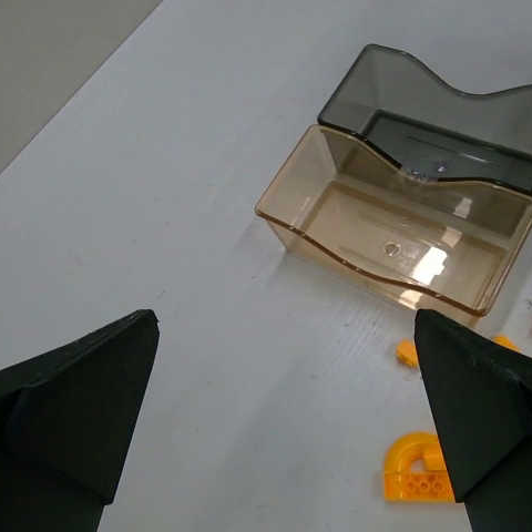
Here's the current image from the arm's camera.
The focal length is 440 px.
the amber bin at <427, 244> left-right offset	10.1 cm right.
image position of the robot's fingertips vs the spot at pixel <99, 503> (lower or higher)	Higher.
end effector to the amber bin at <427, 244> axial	13.6 cm.
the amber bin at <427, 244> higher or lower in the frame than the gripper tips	Higher.
